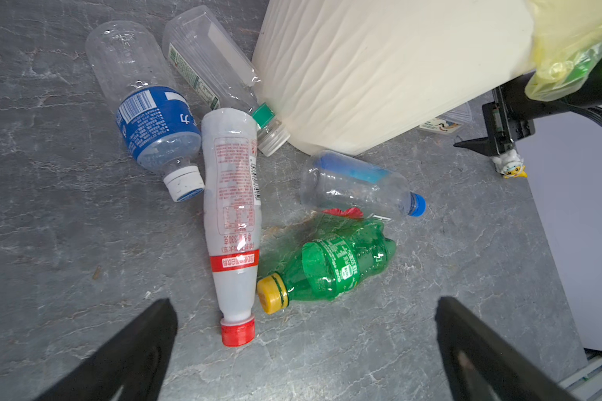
From the camera's view, which side of the blue-labelled bottle at (156, 125) should you push, right or left, to slide it toward the blue cap at (418, 201)?
Left.
If the image were flipped so that left becomes right, which side of the red-capped white bottle at (229, 126) would the green-labelled bottle at (350, 254) be on, right or left?
Left.
From the camera's perspective, should a hand pushing the blue-labelled bottle at (156, 125) sideways toward the gripper start on its left or right side?
Left.
Is this statement true or false: the blue cap at (418, 201) is not to the left of the yellow cap at (270, 287)?
True.
